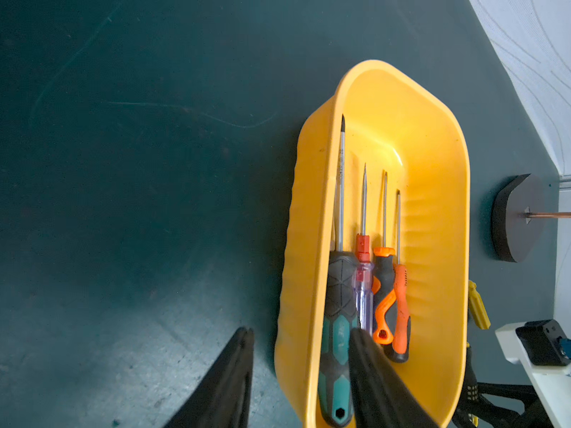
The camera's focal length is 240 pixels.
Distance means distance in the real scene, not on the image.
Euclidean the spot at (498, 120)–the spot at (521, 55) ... 0.15 m
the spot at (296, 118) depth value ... 0.19 m
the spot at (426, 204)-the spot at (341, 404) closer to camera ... The spot at (341, 404)
